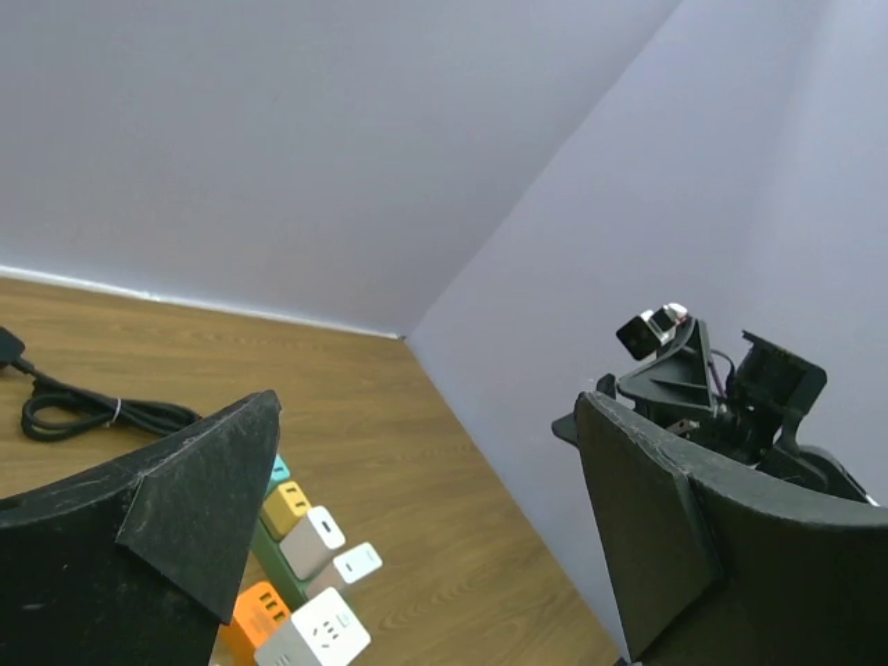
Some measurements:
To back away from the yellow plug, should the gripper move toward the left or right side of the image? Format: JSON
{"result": "right"}
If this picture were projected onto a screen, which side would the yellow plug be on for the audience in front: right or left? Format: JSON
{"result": "left"}
